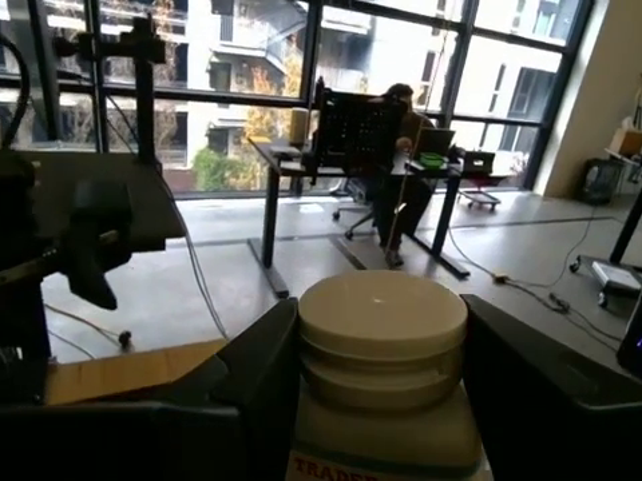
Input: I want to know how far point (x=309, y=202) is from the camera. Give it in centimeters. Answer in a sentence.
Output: Point (x=309, y=202) sits 396.9 centimeters from the camera.
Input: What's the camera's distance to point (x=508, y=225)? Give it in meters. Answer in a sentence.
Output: Along the camera's viewing axis, point (x=508, y=225) is 4.053 meters out.
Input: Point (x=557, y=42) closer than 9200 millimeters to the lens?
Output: Yes.
